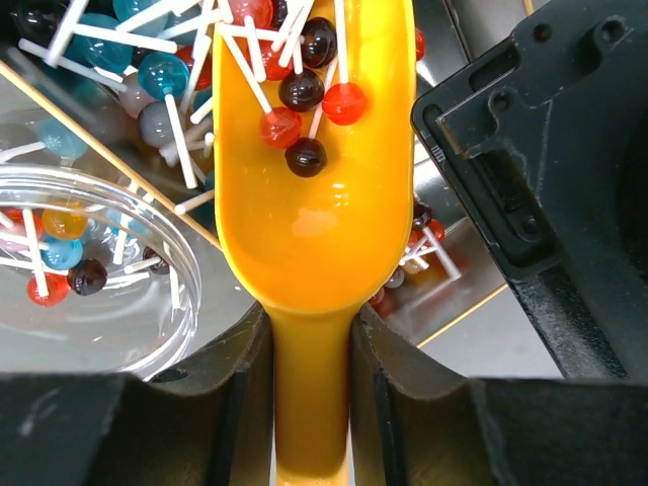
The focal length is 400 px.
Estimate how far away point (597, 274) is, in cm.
7.4
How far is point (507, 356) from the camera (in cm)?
31.9
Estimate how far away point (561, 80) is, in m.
0.07
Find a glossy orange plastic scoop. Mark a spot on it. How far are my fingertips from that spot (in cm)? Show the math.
Where the fingertips would meet: at (313, 300), depth ≈ 14.9 cm
Glossy orange plastic scoop: at (311, 245), depth ≈ 12.9 cm
Ahead = object depth - fingertip depth = 12.9 - 14.9 = -2.0 cm
Right of the fingertips ≈ 0.0 cm
Down from the fingertips ≈ -2.0 cm
Straight-line distance = √(ahead² + right² + down²) = √((-2.0)² + 0.0² + (-2.0)²) = 2.8 cm
